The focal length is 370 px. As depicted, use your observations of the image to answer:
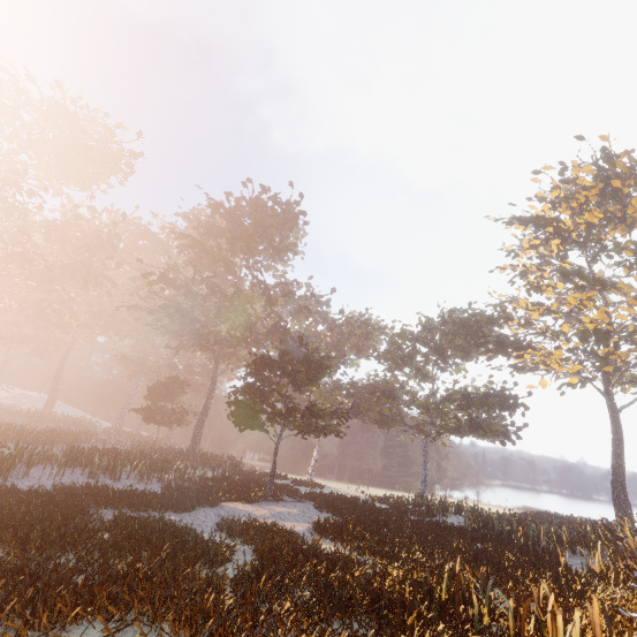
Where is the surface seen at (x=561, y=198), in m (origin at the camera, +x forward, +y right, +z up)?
(33.30, 22.22, 11.02)

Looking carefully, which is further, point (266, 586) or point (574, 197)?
point (574, 197)

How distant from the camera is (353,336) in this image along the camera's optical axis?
146 feet

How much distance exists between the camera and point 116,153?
44.8 m

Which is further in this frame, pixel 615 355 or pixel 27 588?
pixel 615 355

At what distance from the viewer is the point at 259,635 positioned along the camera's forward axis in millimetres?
5729

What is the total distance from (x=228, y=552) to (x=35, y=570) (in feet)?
13.6

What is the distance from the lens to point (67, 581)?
20.9ft

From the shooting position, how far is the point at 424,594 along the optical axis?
8537 mm

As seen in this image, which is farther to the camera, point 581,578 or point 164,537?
point 581,578

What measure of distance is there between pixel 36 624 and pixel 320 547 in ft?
25.3

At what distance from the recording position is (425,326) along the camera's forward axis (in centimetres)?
3732

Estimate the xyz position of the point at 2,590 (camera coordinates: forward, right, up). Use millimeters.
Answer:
(5676, -4721, -4050)

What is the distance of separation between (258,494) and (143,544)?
413 inches

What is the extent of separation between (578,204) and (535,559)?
32.8m

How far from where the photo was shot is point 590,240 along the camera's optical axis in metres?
34.1

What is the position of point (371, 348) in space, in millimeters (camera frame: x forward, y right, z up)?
(46541, 6649, -3663)

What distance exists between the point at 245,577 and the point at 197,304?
29055 mm

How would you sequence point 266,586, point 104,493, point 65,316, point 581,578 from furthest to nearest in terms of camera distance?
point 65,316 > point 104,493 > point 581,578 > point 266,586

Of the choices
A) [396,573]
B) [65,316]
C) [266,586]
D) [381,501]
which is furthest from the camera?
[65,316]

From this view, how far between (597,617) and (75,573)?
966cm

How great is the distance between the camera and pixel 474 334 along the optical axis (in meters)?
34.3

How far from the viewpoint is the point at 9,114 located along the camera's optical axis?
3607 centimetres
